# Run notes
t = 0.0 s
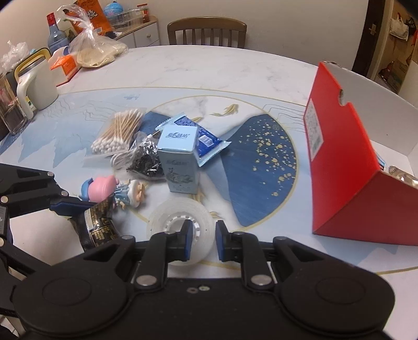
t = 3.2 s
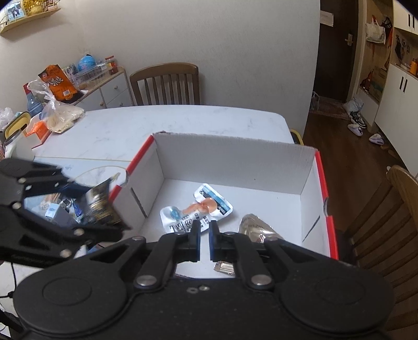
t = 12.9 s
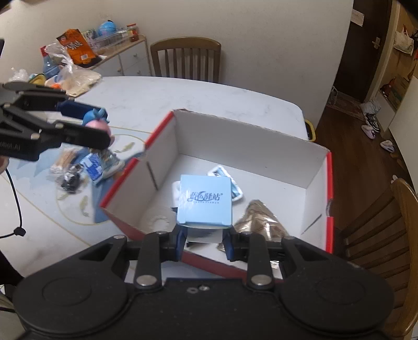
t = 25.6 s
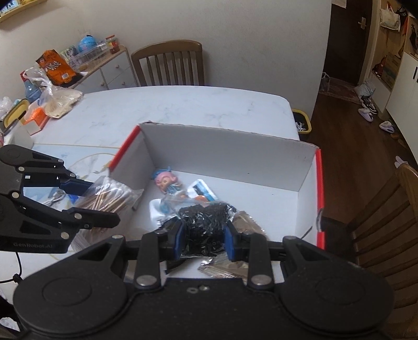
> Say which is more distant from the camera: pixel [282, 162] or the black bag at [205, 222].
pixel [282, 162]
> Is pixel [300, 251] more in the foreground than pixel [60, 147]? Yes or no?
yes
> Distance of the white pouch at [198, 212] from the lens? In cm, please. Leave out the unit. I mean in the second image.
28.7
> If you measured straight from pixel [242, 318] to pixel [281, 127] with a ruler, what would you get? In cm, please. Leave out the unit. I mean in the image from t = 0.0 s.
25.7
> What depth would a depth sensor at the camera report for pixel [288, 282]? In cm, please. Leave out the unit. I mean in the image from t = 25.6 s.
5.4
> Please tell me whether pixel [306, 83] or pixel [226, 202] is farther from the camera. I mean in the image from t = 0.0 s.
pixel [306, 83]
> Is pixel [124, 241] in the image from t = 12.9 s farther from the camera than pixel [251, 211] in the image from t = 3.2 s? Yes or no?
no
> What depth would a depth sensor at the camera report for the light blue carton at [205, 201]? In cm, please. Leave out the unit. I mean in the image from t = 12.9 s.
10.4
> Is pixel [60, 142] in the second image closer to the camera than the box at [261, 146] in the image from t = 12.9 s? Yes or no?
no
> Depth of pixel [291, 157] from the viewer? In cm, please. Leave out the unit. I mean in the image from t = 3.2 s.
26.5
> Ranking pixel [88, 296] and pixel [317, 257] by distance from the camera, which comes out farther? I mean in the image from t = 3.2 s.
pixel [317, 257]
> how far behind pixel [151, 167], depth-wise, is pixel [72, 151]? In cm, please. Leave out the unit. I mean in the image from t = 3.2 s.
14.8
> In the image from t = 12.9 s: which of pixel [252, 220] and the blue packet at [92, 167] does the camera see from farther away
blue packet at [92, 167]
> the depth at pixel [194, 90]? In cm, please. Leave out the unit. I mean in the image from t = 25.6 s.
54.4
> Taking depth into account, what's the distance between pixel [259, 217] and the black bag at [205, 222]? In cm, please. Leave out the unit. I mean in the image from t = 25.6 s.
17.4
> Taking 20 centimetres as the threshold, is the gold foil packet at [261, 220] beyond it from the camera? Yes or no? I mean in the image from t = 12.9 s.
yes
